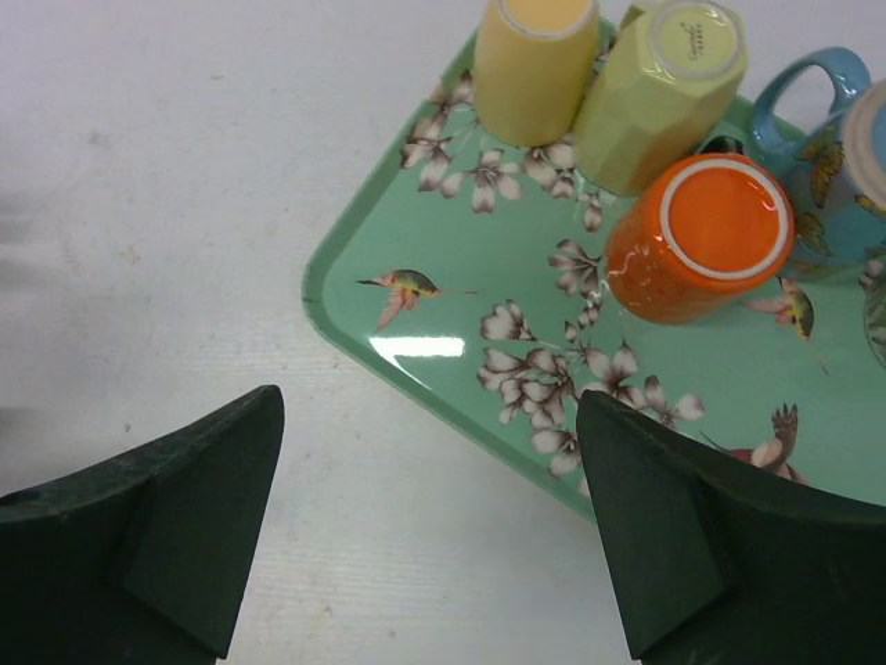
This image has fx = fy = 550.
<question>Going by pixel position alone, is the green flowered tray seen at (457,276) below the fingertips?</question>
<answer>no</answer>
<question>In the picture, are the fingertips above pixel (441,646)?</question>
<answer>yes</answer>
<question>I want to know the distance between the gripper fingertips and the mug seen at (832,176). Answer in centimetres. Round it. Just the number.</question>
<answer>27</answer>
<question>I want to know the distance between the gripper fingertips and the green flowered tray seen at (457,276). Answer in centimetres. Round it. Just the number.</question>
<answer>24</answer>
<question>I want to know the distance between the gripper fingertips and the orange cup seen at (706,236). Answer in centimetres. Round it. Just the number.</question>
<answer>22</answer>
